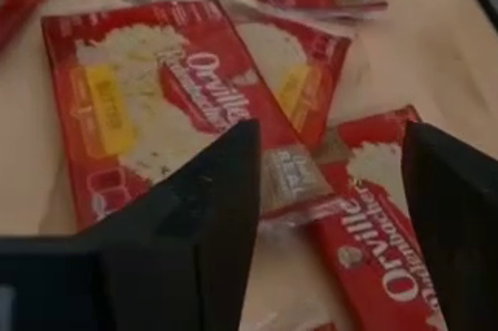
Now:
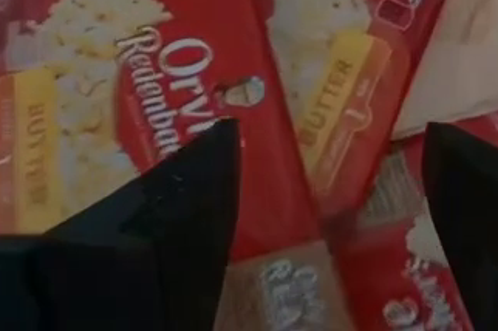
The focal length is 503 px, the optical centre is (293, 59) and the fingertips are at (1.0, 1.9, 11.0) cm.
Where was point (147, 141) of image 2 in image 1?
[186, 100]
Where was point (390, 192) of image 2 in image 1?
[333, 148]
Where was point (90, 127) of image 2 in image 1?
[146, 92]
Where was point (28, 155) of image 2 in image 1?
[105, 105]
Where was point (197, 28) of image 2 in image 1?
[207, 48]
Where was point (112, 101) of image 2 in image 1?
[158, 80]
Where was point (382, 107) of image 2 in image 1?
[321, 101]
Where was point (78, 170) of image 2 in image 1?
[143, 112]
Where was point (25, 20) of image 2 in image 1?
[87, 40]
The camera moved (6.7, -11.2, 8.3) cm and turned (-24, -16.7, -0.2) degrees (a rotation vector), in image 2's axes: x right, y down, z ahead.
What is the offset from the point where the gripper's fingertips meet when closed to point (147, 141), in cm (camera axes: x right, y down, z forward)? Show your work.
Match in image 1: (186, 100)
Lens distortion: small
Corrected for the turn = (186, 100) rotated by (24, 16.7, 0.2) degrees = (335, -118)
Parallax in y = -118 − 141 = -259 px
Pixels from centre = -118 − 59 = -177 px
Depth = (focal length × move down − pixels from centre × move ahead) ÷ parallax = (503 × (-11.2) − (-177) × 8.3) ÷ (-259) = (-5633.6 − (-1469.1)) ÷ (-259) = -4164.5 ÷ (-259) = 16.1 cm
Right of the camera = (x − centre x) × depth ÷ focal length = (147 − 293) × 16.1 ÷ 503 = -4.7 cm
Down from the camera = (y − centre y) × depth ÷ focal length = (141 − 59) × 16.1 ÷ 503 = 2.6 cm
From the fingertips = (right, down, depth) − fingertips = (-4.7, 2.6, 16.1) − (1.0, 1.9, 11.0) = (-5.7, 0.7, 5.1) cm
If I closed now, would that point be between the fingertips? no
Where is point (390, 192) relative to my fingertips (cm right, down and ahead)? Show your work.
Match in image 1: (333, 148)
Lens distortion: small
Corrected for the turn = (333, 148) rotated by (24, 16.7, 0.2) degrees = (493, -69)
Parallax in y = -69 − 192 = -261 px
Pixels from centre = -69 − 59 = -128 px
Depth = (focal length × move down − pixels from centre × move ahead) ÷ parallax = (503 × (-11.2) − (-128) × 8.3) ÷ (-261) = (-5633.6 − (-1062.4)) ÷ (-261) = -4571.2 ÷ (-261) = 17.5 cm
Right of the camera = (x − centre x) × depth ÷ focal length = (390 − 293) × 17.5 ÷ 503 = 3.4 cm
Down from the camera = (y − centre y) × depth ÷ focal length = (192 − 59) × 17.5 ÷ 503 = 4.6 cm
From the fingertips = (right, down, depth) − fingertips = (3.4, 4.6, 17.5) − (1.0, 1.9, 11.0) = (2.4, 2.7, 6.5) cm
If I closed now, would that point be between the fingertips? no
